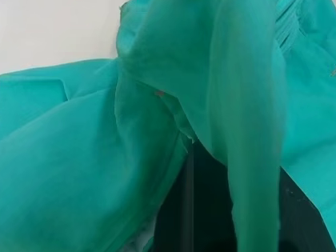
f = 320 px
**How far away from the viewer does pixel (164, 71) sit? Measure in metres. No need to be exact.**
0.07 m

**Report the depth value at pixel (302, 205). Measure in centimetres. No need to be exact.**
7 cm

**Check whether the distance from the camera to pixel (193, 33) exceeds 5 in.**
no

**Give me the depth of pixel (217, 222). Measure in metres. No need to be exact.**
0.06 m

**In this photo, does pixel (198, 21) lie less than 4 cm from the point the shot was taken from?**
no

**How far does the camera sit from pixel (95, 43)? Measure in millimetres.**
235 mm

